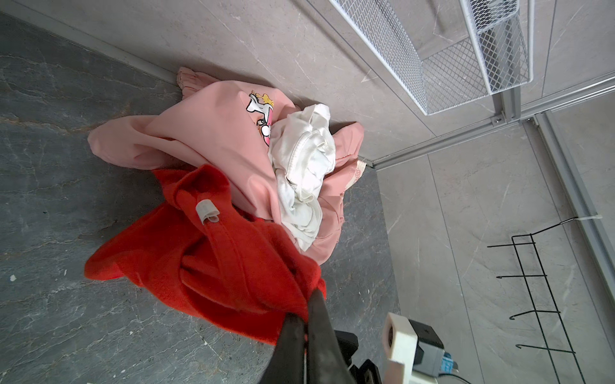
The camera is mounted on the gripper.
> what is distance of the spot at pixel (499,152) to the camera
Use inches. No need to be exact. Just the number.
25
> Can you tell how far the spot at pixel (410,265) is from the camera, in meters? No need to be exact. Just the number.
0.76
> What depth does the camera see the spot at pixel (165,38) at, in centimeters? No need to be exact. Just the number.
33
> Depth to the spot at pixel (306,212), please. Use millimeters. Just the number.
386
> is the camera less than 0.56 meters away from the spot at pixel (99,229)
yes
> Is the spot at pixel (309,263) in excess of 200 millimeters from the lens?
no
